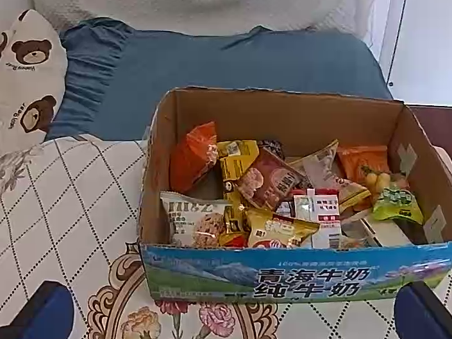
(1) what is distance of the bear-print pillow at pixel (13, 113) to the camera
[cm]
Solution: approximately 117.5 centimetres
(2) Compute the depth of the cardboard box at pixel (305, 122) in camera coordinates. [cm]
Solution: approximately 53.6 centimetres
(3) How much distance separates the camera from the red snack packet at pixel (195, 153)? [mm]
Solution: approximately 473 millimetres
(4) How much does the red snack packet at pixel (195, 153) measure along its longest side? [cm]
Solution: approximately 8.6 centimetres
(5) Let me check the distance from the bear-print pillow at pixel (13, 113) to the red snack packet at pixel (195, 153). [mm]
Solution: approximately 1000 millimetres
